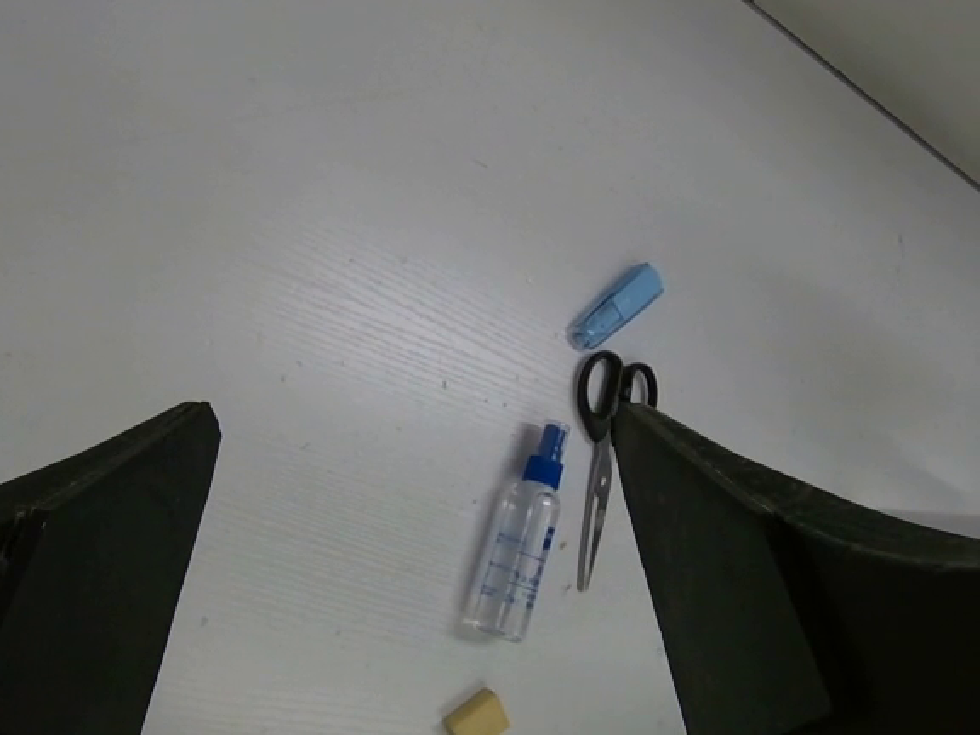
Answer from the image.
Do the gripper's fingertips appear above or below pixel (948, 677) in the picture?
Above
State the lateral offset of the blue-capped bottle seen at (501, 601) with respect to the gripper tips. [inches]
Right: 1.6 inches
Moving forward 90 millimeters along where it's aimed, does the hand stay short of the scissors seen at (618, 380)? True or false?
True
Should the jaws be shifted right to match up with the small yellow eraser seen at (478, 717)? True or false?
True
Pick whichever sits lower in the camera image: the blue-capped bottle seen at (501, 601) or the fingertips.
The blue-capped bottle seen at (501, 601)
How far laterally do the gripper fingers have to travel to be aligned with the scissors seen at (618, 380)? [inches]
Right: 5.0 inches
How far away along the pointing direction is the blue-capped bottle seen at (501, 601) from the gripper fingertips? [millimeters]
43 millimeters
